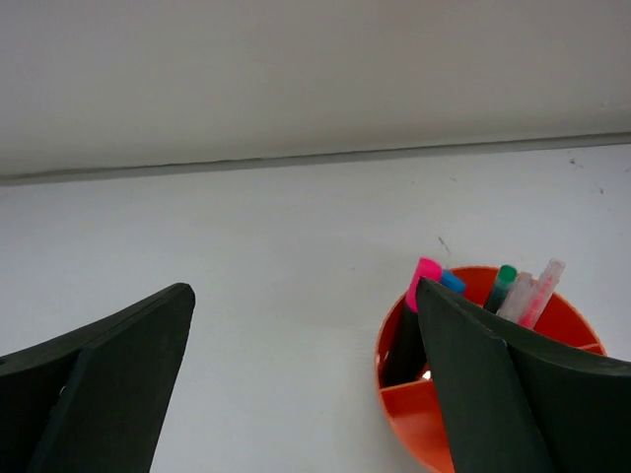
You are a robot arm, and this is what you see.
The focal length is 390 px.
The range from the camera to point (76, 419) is 3.1in.
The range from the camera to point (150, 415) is 4.4in.
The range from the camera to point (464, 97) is 16.5in.
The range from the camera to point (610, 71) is 15.0in.
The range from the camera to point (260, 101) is 17.4in.
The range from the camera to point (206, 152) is 20.6in.
